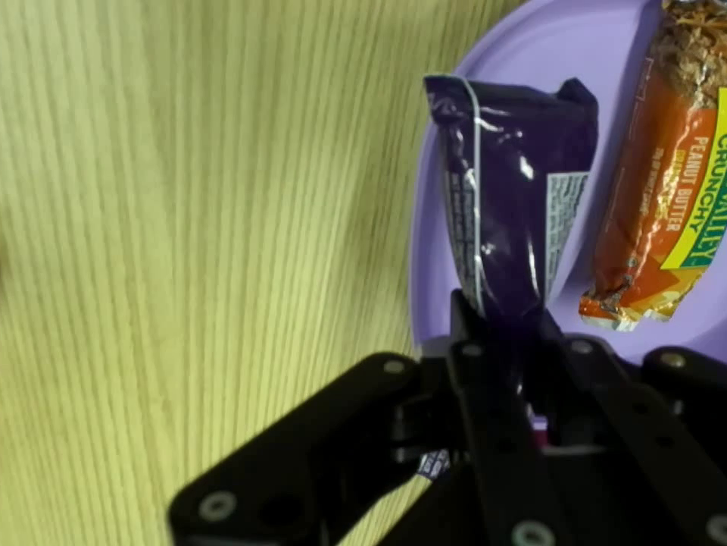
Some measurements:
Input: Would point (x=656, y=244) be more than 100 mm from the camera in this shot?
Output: yes
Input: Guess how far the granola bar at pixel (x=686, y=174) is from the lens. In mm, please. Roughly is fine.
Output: about 194 mm
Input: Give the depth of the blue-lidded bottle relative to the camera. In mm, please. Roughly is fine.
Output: blue-lidded bottle not found
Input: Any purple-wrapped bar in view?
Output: yes
